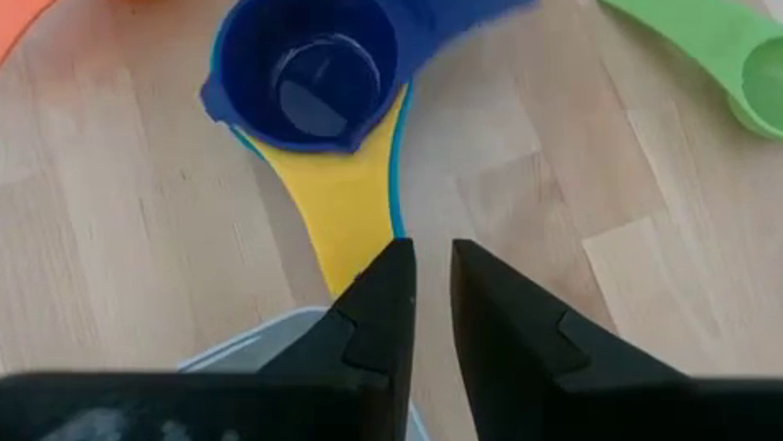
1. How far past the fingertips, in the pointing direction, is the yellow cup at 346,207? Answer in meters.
Roughly 0.090 meters ahead of the tips.
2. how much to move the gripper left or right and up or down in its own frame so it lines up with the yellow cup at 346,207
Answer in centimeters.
The gripper should go 2.6 centimeters left and 3.0 centimeters down.
